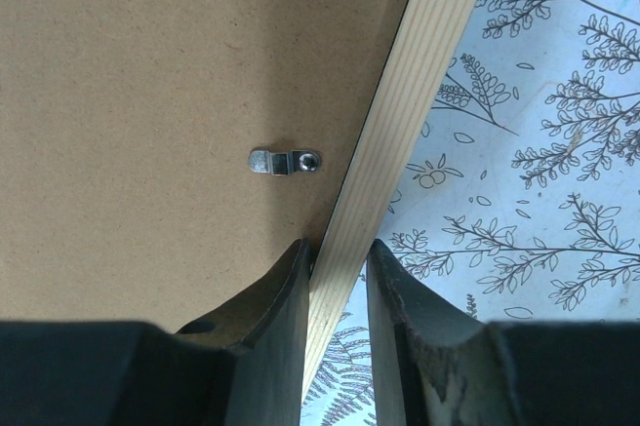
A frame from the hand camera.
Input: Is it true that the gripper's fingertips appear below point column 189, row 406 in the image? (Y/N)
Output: N
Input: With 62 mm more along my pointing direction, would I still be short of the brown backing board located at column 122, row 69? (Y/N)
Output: N
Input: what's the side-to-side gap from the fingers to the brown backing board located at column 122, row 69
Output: Left 6.8 cm
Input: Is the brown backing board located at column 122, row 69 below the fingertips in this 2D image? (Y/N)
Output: N
